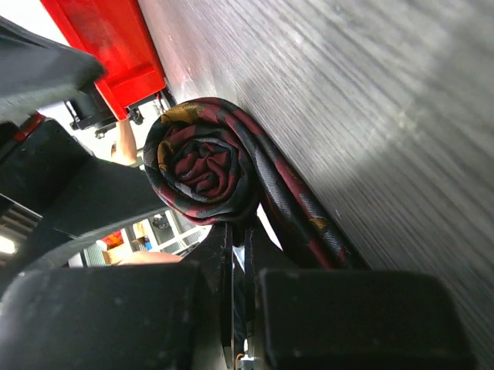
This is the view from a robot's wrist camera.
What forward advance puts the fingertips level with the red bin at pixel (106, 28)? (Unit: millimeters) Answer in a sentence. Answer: The forward offset of the red bin at pixel (106, 28) from the gripper's fingertips along the gripper's axis is 224 mm.
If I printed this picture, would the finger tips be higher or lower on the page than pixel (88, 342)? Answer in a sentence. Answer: In the picture, the finger tips appear higher than pixel (88, 342).
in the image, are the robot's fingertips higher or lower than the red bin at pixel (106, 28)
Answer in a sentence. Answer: In the image, the robot's fingertips appear lower than the red bin at pixel (106, 28).
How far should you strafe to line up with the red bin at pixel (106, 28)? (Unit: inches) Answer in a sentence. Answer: The sideways correction needed to align the end effector with the red bin at pixel (106, 28) is 5.4 in left.
